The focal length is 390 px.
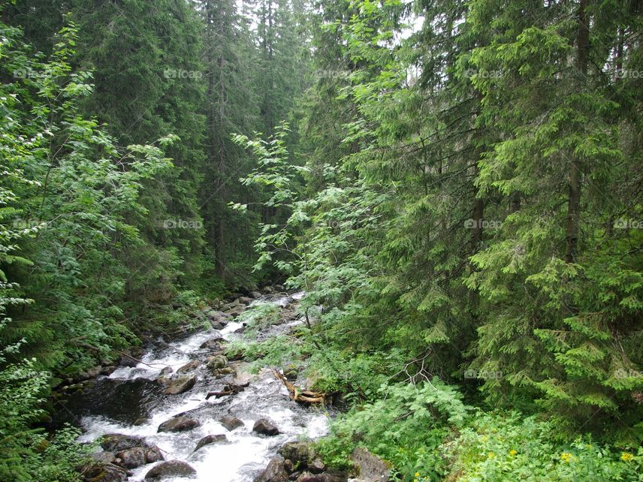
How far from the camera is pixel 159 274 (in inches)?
514

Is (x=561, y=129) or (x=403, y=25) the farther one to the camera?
(x=403, y=25)

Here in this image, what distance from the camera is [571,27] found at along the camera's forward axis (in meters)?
5.17

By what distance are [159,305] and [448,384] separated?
10.8m

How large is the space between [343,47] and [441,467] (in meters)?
12.3

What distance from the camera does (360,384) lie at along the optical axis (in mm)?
8233

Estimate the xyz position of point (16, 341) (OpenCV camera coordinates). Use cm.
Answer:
(-579, 192, 742)

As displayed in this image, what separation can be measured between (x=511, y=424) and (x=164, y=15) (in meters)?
17.0

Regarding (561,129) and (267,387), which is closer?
(561,129)

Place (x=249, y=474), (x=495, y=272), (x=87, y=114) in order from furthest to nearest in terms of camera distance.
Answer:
1. (x=87, y=114)
2. (x=249, y=474)
3. (x=495, y=272)

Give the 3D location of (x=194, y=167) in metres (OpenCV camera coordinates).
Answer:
(-6.41, -3.74, 19.84)

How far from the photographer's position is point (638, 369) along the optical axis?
14.4 feet

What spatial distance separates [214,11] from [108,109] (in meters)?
12.9

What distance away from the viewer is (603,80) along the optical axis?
17.5ft

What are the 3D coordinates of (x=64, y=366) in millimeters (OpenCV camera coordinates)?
(-6504, 3181, 9878)

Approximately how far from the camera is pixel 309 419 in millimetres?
9084

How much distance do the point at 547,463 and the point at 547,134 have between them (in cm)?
399

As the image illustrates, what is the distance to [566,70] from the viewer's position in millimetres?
5237

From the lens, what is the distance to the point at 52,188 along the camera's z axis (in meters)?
8.71

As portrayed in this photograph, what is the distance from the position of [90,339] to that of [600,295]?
9754 mm

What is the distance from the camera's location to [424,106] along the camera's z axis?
25.2 feet

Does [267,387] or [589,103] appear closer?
[589,103]

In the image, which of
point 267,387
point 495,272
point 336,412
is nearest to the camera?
point 495,272
